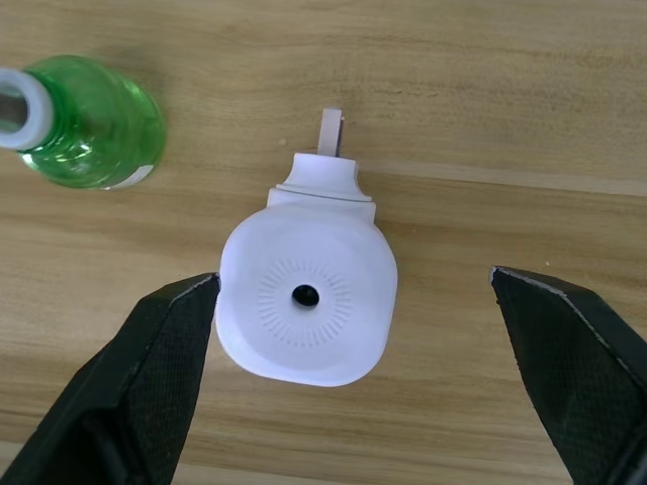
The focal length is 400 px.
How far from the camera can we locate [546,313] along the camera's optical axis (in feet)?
0.257

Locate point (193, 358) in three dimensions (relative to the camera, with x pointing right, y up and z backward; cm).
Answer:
(-2.7, -2.5, -8.2)

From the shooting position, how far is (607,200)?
15.8cm

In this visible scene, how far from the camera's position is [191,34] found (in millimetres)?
159

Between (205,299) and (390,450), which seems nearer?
(205,299)

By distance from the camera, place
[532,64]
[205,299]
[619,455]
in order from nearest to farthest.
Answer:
1. [619,455]
2. [205,299]
3. [532,64]

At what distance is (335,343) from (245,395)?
0.082 metres

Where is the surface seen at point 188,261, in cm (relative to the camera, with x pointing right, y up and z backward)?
(-5.8, -0.9, -16.9)

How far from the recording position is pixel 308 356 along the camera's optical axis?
110 millimetres

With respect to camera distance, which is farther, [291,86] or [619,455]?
[291,86]

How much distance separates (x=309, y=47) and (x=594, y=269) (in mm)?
148

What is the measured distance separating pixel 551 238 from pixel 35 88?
185 millimetres

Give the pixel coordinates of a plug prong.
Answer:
[332, 130]

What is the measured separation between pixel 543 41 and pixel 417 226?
3.46 inches

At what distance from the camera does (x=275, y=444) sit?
0.571ft

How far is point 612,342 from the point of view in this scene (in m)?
0.063

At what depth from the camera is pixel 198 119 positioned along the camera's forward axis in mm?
162

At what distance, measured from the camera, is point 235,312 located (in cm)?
11.1
